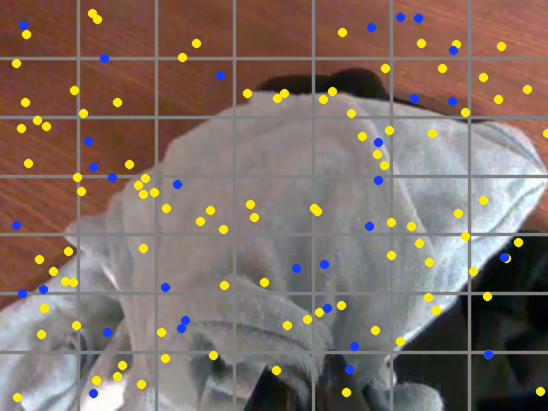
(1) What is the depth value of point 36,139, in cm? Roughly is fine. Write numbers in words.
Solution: Thirty centimetres.
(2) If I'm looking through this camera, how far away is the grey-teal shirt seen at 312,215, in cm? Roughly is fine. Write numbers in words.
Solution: Twelve centimetres.
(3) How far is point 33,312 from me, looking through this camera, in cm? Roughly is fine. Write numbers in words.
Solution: Twenty-six centimetres.
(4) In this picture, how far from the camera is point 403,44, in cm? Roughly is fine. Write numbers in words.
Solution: Twenty-nine centimetres.
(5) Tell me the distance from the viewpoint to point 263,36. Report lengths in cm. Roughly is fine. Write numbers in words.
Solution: Thirty centimetres.
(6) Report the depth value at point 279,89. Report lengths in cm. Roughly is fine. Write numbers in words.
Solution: Twenty-eight centimetres.
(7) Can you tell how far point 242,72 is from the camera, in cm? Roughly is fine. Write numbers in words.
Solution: Thirty centimetres.
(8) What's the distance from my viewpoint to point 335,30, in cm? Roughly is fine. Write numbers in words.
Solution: Twenty-nine centimetres.
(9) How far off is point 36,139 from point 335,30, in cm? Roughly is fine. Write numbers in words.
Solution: Nineteen centimetres.
